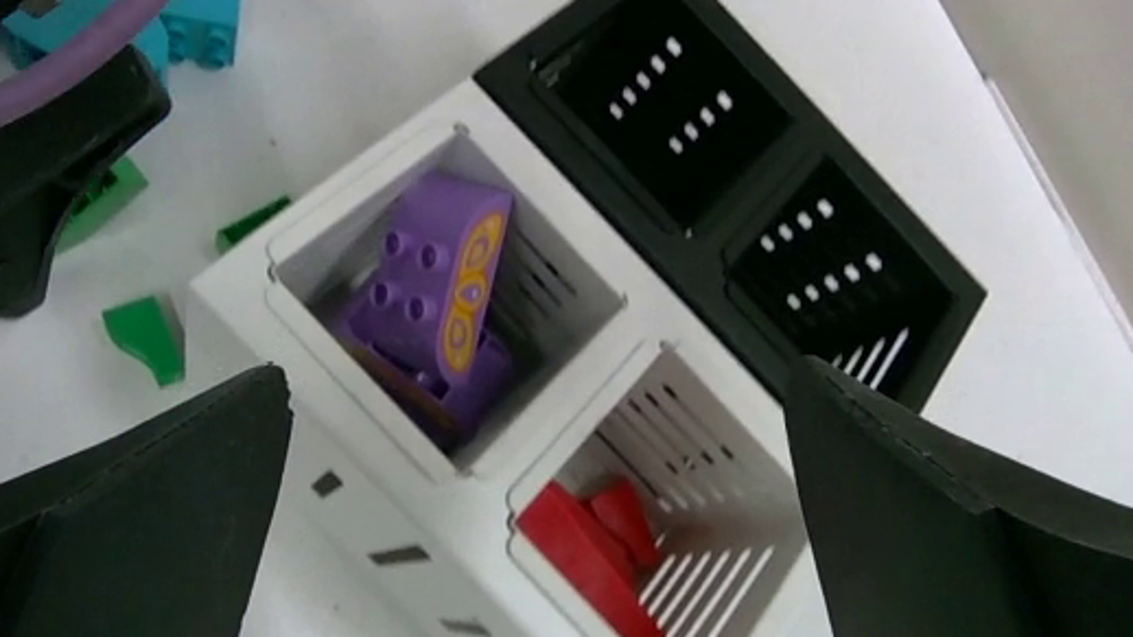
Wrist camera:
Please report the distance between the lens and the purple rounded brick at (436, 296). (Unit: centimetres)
About 25.8cm.
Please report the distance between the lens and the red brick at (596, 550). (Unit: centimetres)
About 27.9cm.
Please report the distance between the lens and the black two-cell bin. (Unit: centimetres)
About 30.6cm.
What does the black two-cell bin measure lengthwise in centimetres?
About 18.7cm.
